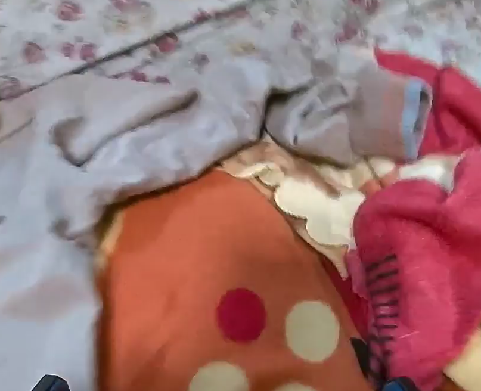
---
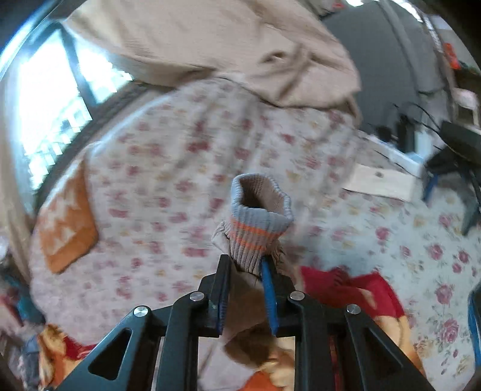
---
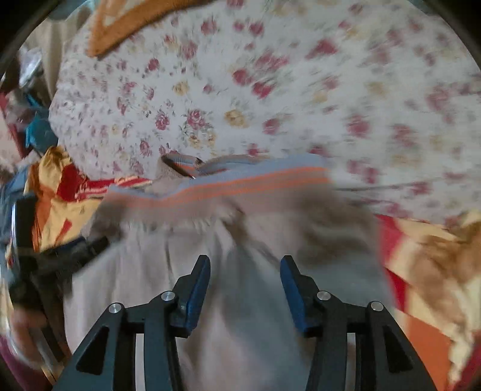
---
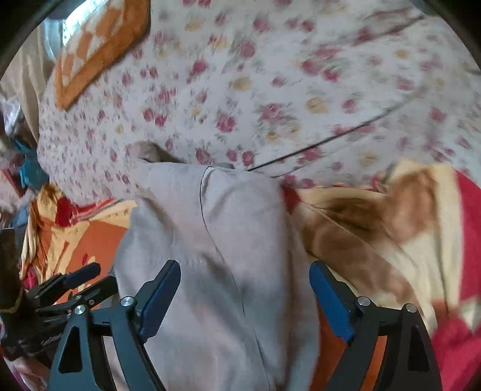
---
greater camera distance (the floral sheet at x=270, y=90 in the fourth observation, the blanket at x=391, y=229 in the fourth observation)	the floral sheet
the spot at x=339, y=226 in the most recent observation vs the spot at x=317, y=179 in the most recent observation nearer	the spot at x=339, y=226 in the most recent observation
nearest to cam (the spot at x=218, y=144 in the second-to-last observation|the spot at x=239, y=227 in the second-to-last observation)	the spot at x=239, y=227 in the second-to-last observation
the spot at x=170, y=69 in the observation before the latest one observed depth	20.6cm
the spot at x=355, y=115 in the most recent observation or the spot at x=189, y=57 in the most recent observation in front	the spot at x=355, y=115 in the most recent observation
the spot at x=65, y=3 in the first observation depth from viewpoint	33.4cm
